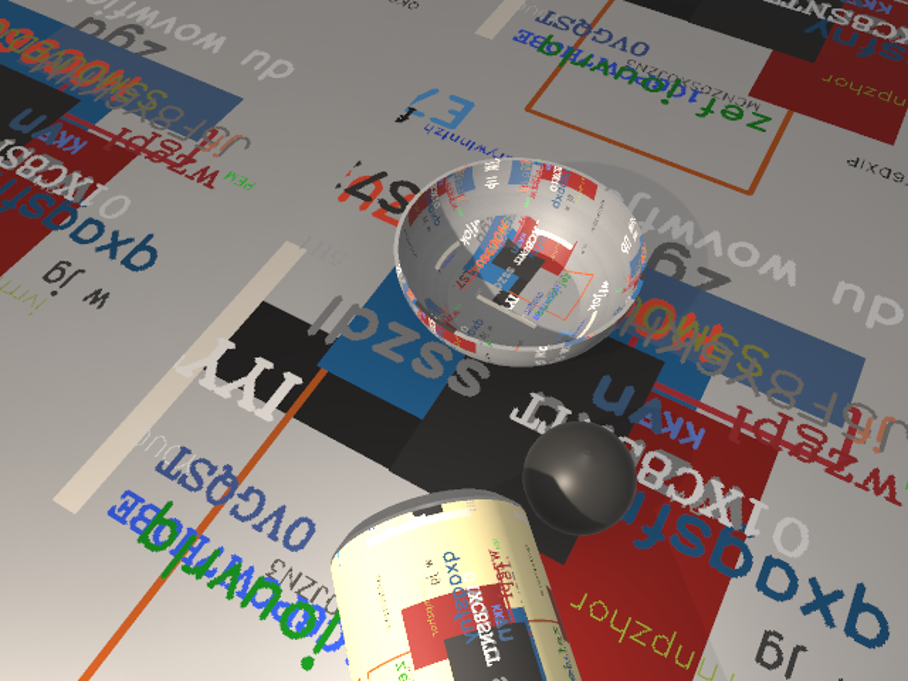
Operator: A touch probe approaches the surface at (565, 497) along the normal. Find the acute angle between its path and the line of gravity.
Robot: 50°
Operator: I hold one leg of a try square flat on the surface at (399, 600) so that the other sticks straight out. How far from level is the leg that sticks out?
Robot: 63°
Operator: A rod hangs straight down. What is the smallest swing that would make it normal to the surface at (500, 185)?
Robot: 70°
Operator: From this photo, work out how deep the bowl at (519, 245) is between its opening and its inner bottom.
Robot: 2.8 centimetres
